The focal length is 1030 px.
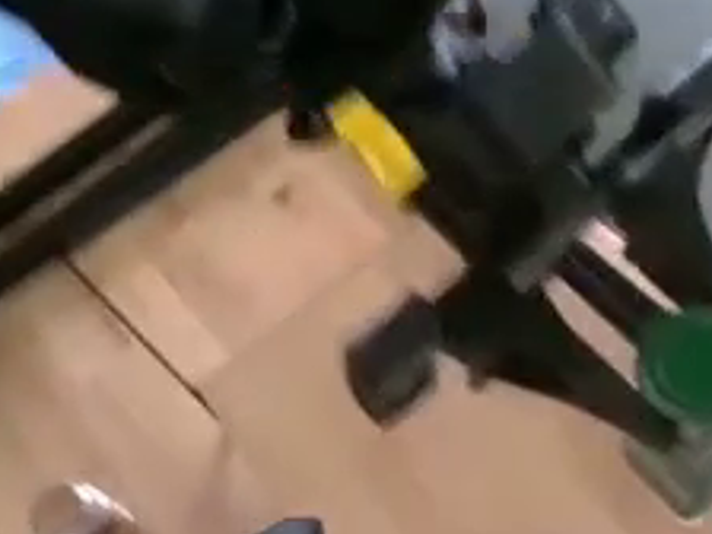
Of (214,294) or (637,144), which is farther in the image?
(214,294)

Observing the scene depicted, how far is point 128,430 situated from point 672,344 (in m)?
0.411

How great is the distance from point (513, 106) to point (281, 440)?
0.987 feet

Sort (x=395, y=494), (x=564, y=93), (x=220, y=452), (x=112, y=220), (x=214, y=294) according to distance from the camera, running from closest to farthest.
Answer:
1. (x=564, y=93)
2. (x=395, y=494)
3. (x=220, y=452)
4. (x=214, y=294)
5. (x=112, y=220)

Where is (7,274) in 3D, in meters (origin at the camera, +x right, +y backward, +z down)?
(-0.241, -0.770, 0.008)

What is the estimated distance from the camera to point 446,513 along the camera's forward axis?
513 millimetres

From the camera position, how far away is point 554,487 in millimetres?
501

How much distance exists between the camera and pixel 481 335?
34.7cm

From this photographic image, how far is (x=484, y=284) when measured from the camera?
352mm

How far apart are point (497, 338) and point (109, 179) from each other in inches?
19.47

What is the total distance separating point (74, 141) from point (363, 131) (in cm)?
47.9

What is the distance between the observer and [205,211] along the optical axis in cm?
75.4

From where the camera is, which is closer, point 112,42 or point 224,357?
point 112,42

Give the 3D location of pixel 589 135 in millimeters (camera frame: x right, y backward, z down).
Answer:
(76, -334, -43)

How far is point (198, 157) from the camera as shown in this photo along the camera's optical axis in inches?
30.95

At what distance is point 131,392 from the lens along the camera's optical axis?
68.2cm

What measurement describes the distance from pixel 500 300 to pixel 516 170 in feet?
0.150

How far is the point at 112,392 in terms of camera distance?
687 millimetres

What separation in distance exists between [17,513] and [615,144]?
0.459 m

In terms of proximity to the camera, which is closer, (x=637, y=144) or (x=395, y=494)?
(x=637, y=144)

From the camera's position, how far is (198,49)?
377 mm

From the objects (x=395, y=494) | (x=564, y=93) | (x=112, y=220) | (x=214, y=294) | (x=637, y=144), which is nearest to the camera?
(x=564, y=93)

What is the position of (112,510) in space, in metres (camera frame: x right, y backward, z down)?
(-0.137, -0.602, 0.140)
